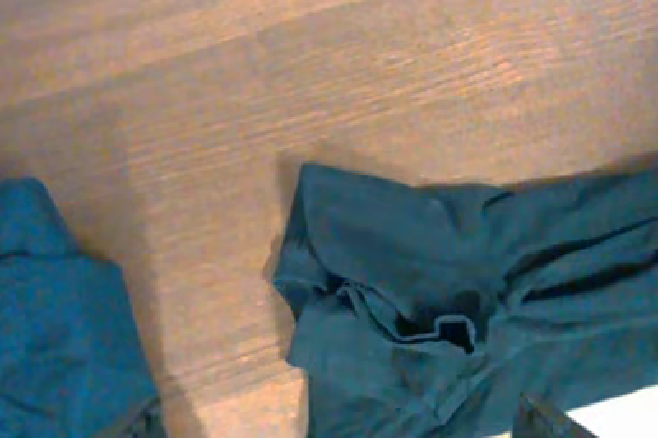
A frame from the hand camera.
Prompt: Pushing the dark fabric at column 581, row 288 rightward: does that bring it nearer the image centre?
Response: no

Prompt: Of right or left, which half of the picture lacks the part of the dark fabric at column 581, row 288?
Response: left

